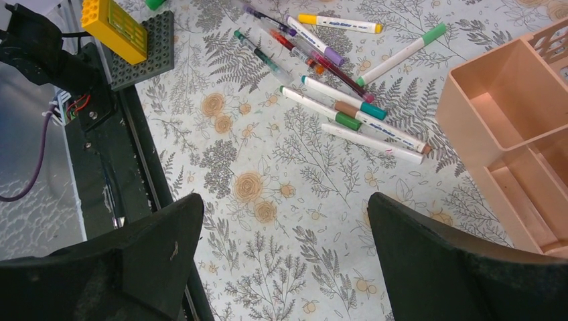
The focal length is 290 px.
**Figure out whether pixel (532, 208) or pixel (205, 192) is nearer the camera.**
pixel (532, 208)

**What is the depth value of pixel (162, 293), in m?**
0.101

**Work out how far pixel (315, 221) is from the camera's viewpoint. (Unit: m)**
0.339

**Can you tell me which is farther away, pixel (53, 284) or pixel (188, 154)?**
pixel (188, 154)

